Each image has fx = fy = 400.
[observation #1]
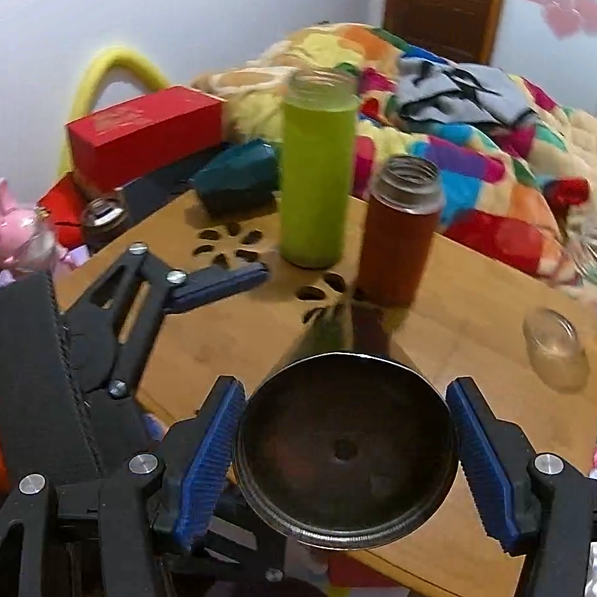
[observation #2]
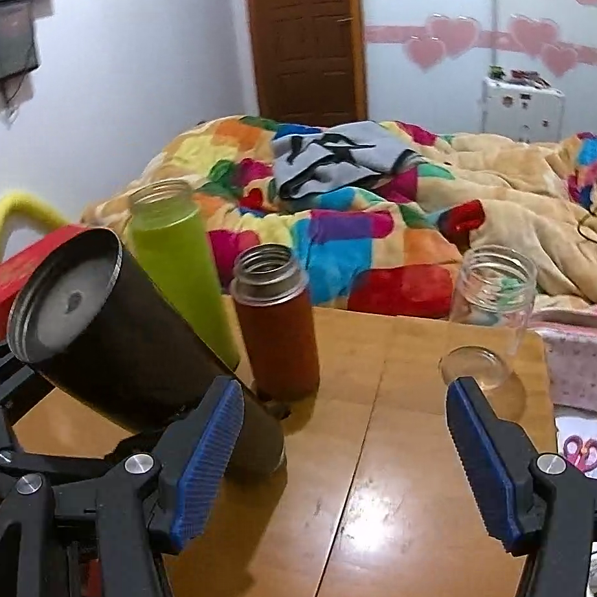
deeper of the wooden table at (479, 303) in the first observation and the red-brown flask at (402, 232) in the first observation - The wooden table.
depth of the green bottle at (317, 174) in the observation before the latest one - 31.6 centimetres.
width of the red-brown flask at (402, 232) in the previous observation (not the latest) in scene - 5.7 centimetres.
